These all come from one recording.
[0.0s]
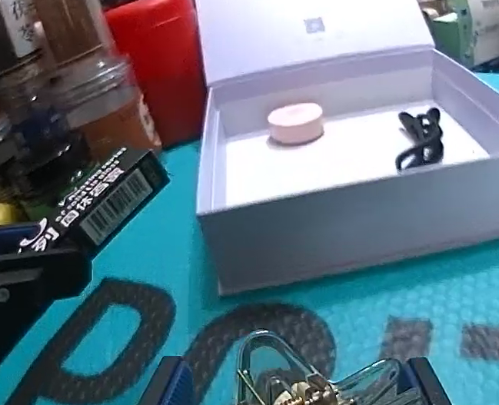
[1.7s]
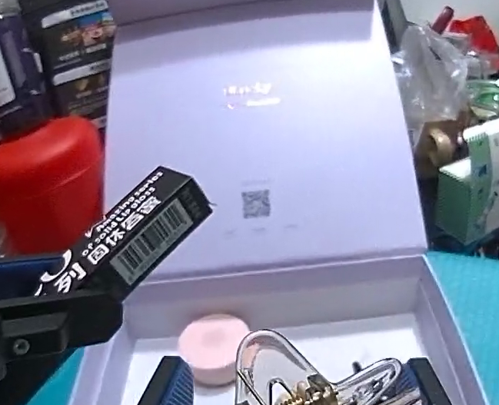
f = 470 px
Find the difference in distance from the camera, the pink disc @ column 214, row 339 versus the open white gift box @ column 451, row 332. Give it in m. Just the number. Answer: 0.059
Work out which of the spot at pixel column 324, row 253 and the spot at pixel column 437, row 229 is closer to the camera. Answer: spot at pixel column 324, row 253
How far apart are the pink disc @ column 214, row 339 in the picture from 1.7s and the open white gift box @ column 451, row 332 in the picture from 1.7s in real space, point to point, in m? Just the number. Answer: 0.153
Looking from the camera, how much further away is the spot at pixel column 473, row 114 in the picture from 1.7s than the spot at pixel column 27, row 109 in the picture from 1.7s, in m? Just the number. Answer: 0.080
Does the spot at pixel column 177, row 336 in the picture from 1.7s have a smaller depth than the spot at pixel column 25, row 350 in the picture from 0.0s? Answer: no
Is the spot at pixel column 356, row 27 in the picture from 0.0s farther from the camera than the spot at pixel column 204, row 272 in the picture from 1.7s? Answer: yes
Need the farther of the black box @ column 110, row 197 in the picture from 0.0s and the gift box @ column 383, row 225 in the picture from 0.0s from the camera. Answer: gift box
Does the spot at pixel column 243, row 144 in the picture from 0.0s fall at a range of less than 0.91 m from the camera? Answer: yes
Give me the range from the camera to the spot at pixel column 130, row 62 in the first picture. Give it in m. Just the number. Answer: 0.409
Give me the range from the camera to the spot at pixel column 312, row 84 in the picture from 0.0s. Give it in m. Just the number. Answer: 0.437
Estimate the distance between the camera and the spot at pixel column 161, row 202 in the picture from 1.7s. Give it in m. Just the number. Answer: 0.160
